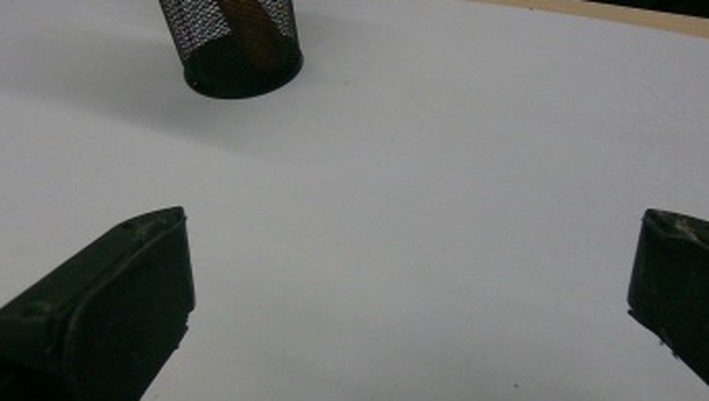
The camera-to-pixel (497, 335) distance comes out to 175mm.
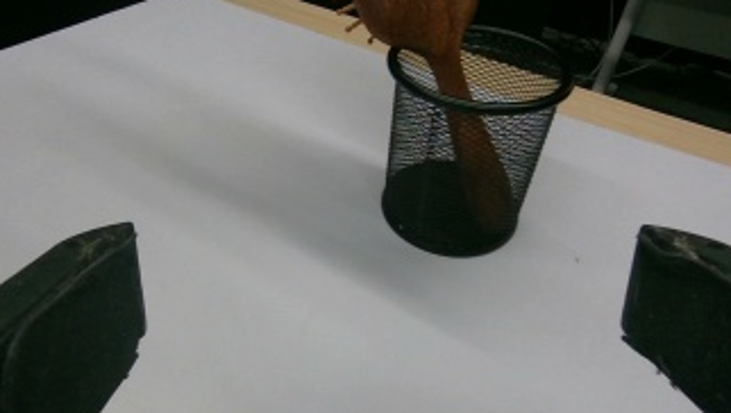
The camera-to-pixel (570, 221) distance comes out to 306mm.
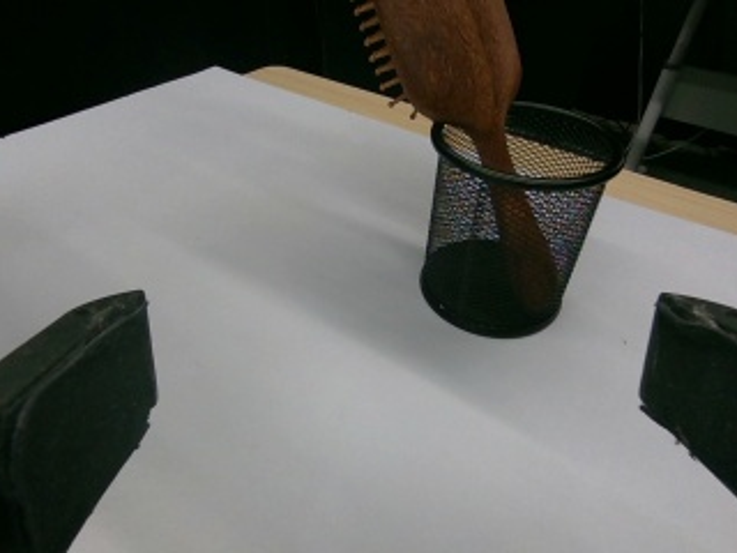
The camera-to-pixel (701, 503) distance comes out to 209mm.
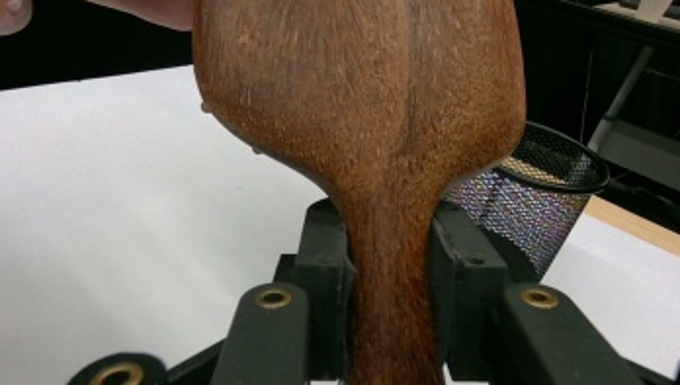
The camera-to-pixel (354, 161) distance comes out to 86mm.
